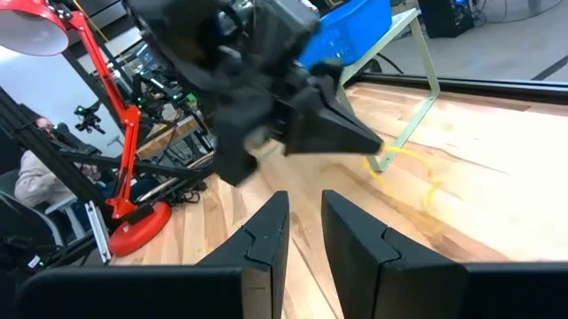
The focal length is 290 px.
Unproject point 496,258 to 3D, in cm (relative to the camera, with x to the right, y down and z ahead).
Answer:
(18.6, 8.7, 25.1)

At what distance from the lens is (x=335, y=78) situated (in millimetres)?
261

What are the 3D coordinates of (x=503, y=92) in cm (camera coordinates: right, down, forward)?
(33.7, -10.3, 44.1)

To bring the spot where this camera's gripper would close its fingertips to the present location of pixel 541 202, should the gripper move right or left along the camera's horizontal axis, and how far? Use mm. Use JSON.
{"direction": "right", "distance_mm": 232}

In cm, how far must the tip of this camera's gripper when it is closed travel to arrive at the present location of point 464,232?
25.3

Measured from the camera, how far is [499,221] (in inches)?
10.93

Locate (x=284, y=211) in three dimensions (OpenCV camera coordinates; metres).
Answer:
(0.000, 0.016, 0.087)

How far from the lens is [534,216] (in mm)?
262

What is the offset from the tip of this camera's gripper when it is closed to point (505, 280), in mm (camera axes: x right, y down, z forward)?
(16, -4, -74)

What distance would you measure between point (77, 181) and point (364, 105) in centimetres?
66.9

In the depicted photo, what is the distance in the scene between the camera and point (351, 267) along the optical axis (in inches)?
2.99

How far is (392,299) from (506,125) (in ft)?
1.429

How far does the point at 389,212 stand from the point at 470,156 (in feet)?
0.423

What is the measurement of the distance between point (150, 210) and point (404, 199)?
1.895 ft

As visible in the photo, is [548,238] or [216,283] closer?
[216,283]

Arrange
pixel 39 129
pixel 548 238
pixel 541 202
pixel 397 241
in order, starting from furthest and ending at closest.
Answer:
pixel 39 129
pixel 541 202
pixel 548 238
pixel 397 241

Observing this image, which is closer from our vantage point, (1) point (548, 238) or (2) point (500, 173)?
(1) point (548, 238)

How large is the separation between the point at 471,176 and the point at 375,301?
34.4 cm

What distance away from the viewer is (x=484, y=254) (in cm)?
25.9

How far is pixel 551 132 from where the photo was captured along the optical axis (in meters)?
0.336

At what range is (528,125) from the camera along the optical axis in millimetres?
364

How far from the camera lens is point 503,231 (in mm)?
267

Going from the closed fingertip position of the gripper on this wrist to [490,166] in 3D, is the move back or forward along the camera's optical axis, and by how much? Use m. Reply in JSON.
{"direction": "forward", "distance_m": 0.231}

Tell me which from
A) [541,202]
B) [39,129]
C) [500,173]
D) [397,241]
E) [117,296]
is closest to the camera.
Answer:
[117,296]

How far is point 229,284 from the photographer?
0.034 metres

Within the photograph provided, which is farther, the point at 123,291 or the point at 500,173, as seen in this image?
the point at 500,173

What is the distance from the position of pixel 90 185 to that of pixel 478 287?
794 mm
